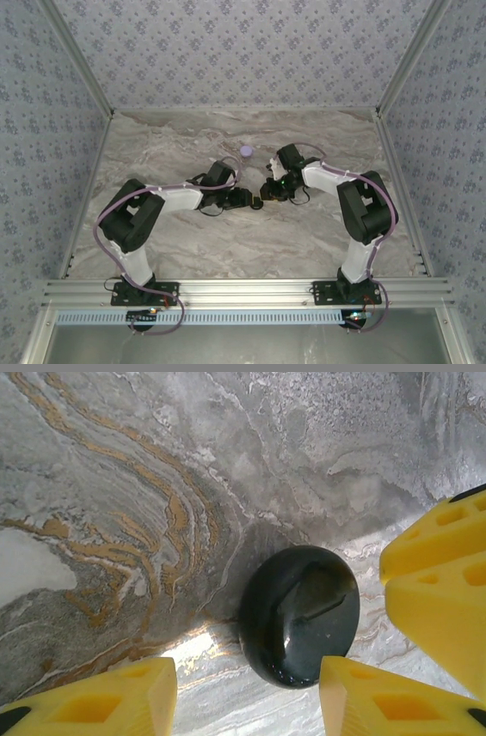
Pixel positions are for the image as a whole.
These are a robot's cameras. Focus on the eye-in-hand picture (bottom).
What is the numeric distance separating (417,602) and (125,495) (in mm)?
87

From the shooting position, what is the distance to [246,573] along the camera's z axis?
11.5 centimetres

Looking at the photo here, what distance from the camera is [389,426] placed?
0.511ft

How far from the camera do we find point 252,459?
0.364ft

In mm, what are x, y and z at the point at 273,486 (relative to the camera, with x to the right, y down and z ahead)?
(11, -24, 118)

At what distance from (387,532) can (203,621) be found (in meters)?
0.11

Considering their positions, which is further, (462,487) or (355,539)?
(462,487)

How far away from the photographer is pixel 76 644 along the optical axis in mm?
85

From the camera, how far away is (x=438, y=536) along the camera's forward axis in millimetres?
113

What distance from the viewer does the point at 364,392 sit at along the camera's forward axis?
0.465 ft

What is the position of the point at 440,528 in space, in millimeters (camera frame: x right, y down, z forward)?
(68, -9, 115)

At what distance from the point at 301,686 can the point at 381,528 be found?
0.294 ft

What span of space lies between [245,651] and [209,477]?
0.06 metres

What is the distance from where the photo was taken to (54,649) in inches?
3.22

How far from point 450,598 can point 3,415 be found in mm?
114

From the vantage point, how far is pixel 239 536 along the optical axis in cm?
11.2

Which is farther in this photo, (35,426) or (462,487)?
(462,487)

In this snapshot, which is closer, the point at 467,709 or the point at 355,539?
the point at 467,709

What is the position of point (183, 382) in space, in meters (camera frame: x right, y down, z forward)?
(-0.017, -0.048, 0.093)

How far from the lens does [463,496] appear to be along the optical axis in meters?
0.13

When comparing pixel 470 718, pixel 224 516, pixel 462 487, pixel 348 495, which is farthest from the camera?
pixel 462 487

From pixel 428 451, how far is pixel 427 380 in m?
0.04

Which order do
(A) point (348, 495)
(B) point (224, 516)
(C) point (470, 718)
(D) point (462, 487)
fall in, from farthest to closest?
(D) point (462, 487) → (A) point (348, 495) → (B) point (224, 516) → (C) point (470, 718)
